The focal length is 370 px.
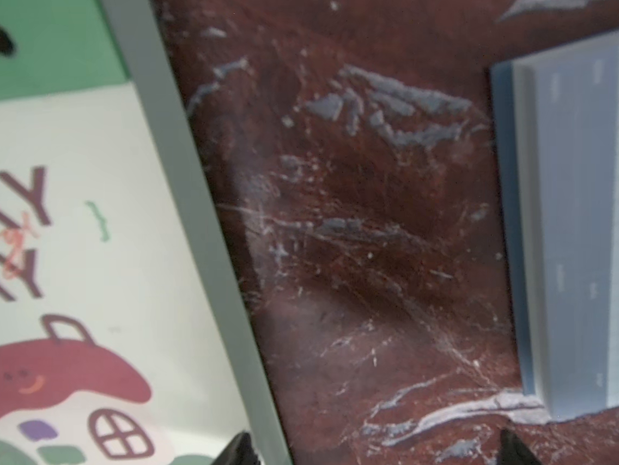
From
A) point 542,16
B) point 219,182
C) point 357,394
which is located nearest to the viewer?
point 542,16

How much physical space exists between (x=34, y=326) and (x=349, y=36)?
9.3cm

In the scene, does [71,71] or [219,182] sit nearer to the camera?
[71,71]

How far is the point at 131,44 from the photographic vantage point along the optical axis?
0.233 feet

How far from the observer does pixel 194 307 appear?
0.089 metres

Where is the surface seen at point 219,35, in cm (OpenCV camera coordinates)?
(-1.7, -3.7, 8.0)

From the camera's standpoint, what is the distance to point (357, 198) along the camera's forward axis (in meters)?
0.090

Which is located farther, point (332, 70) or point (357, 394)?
point (357, 394)

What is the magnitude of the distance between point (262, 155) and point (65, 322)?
0.058 metres

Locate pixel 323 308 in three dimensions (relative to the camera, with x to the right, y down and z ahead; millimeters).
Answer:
(5, 20, 103)

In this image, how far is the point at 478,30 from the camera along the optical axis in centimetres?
7.2

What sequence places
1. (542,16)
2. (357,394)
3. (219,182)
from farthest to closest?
(357,394), (219,182), (542,16)

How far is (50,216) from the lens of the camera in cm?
8.4

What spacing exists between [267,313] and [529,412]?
9.3 cm

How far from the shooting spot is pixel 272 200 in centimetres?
9.2

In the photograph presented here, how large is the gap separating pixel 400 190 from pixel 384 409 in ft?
0.229

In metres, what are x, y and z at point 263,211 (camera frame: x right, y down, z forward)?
(-0.010, -0.005, 0.094)

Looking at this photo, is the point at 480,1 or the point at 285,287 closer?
the point at 480,1

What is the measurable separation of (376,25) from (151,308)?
76 millimetres

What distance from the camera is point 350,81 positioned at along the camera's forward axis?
80 millimetres

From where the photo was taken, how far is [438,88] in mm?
77

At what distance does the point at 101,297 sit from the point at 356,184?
0.203 ft

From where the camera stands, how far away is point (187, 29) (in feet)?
0.263
